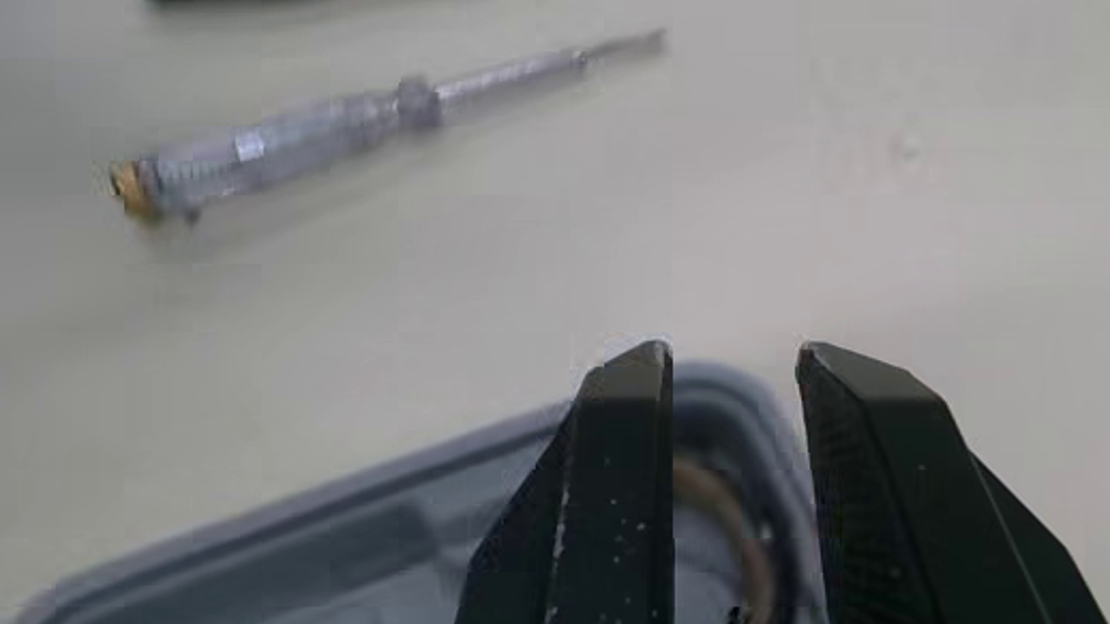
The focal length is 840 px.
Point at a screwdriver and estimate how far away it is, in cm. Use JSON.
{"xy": [170, 181], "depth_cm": 17.8}
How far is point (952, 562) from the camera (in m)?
0.062
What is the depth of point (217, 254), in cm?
18.4
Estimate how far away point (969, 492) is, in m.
0.068
